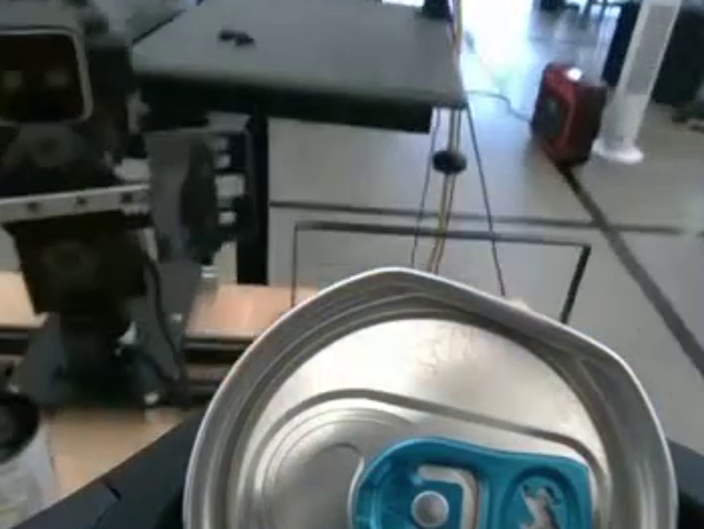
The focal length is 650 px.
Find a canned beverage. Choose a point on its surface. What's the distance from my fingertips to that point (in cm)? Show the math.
Where the fingertips would meet: at (408, 418), depth ≈ 10.9 cm
Canned beverage: at (433, 485), depth ≈ 7.2 cm
Forward = object depth − fingertip depth = 7.2 − 10.9 = -3.7 cm
Right of the fingertips ≈ -0.1 cm
Down from the fingertips ≈ 0.1 cm
Total distance = √(forward² + right² + down²) = √((-3.7)² + (-0.1)² + 0.1²) = 3.7 cm
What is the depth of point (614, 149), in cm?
346.5
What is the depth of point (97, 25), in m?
0.291
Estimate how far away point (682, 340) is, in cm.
214.5
